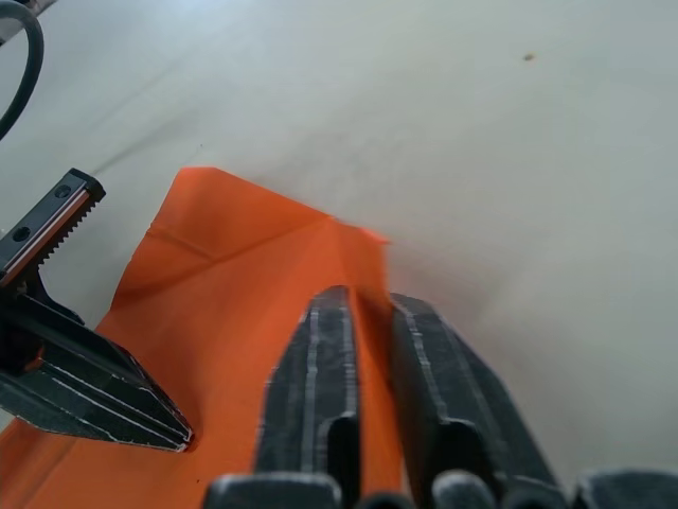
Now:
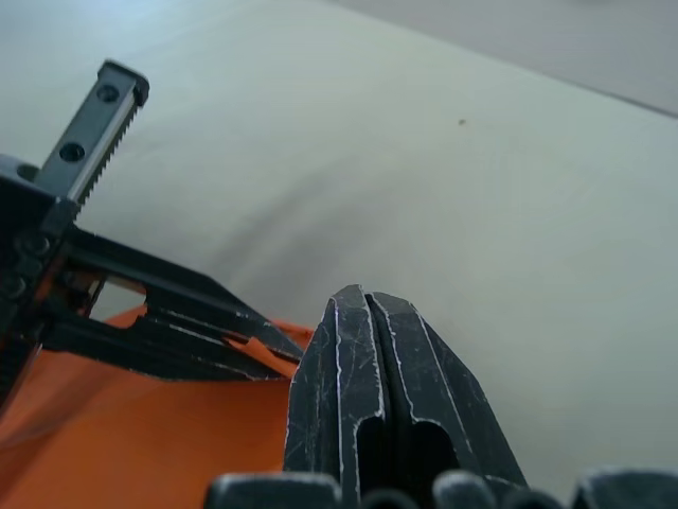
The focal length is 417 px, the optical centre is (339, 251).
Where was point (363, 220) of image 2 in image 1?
[428, 194]
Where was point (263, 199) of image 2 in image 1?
[321, 181]
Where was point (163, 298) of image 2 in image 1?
moved
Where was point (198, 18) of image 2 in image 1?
out of view
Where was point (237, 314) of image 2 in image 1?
moved
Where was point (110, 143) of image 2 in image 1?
moved
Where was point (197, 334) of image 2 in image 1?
moved
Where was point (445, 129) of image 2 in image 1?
[531, 64]
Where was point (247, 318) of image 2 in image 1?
moved
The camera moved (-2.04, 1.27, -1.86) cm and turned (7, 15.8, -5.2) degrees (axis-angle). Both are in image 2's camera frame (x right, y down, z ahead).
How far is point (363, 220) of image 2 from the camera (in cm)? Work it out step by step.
Match in image 1: (428, 194)
Lens distortion: small
Without the rotation = (428, 194) rotated by (-7, -15.8, 5.2) degrees = (314, 249)
Shift in x = 314 - 363 = -49 px
Pixels from centre = 314 - 339 = -25 px
Depth = (focal length · move right - pixels from centre · move ahead) / shift = (417 · (-2.04) - (-25) · (-1.86)) / (-49) = (-850.68 - 46.5) / (-49) = -897.18 / (-49) = 18.3 cm
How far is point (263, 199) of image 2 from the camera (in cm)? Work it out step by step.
Match in image 1: (321, 181)
Lens distortion: small
Without the rotation = (321, 181) rotated by (-7, -15.8, 5.2) degrees = (207, 224)
Shift in x = 207 - 263 = -56 px
Pixels from centre = 207 - 339 = -132 px
Depth = (focal length · move right - pixels from centre · move ahead) / shift = (417 · (-2.04) - (-132) · (-1.86)) / (-56) = (-850.68 - 245.52) / (-56) = -1096.2 / (-56) = 19.6 cm
